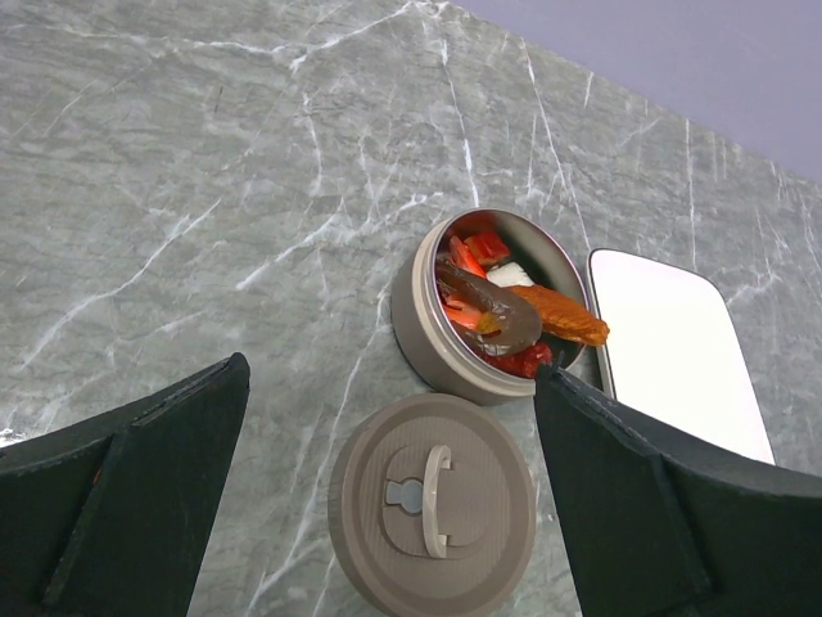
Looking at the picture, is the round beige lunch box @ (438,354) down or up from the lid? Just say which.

Up

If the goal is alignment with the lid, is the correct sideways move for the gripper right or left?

Right

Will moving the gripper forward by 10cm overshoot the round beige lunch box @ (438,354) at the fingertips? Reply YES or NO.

YES

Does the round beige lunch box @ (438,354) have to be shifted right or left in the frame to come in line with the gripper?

Left

